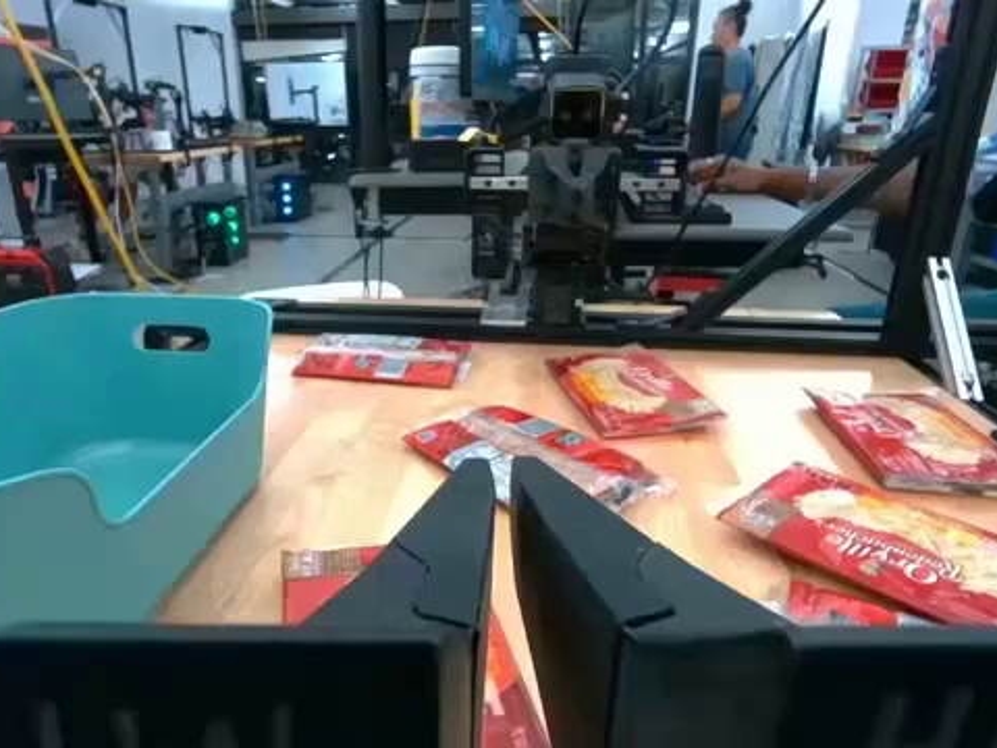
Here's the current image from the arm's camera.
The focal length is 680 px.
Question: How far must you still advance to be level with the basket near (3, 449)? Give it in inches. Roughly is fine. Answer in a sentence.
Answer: Moving straight along its axis, the tool tip reaches the level of the basket near (3, 449) after 12 inches.

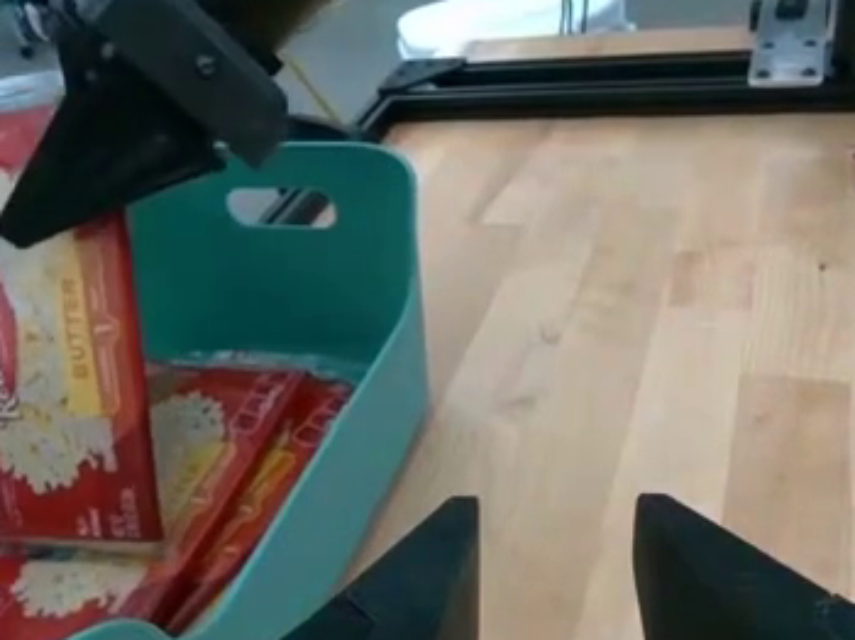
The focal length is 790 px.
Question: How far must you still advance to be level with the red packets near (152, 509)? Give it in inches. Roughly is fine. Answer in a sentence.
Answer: Moving straight along its axis, the tool tip reaches the level of the red packets near (152, 509) after 7 inches.

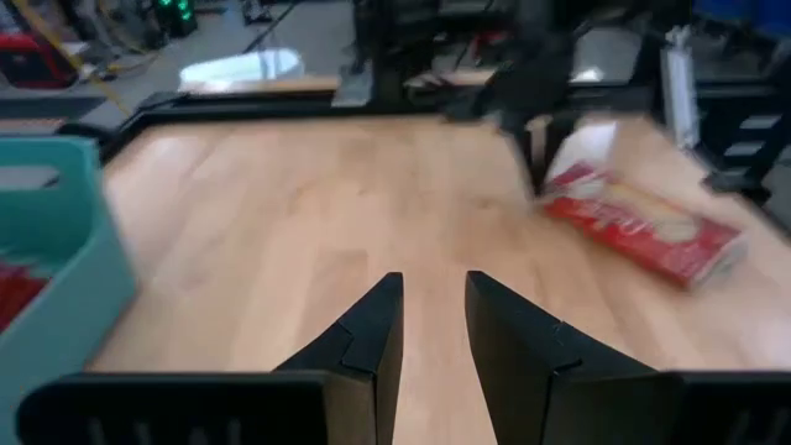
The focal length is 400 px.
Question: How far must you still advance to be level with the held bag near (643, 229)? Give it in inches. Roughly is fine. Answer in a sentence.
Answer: Moving straight along its axis, the tool tip reaches the level of the held bag near (643, 229) after 9 inches.

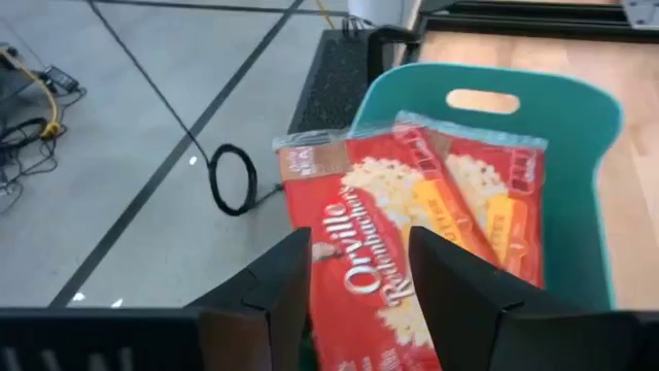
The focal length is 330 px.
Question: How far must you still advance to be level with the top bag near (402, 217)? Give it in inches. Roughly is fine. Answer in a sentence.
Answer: Moving straight along its axis, the tool tip reaches the level of the top bag near (402, 217) after 3 inches.

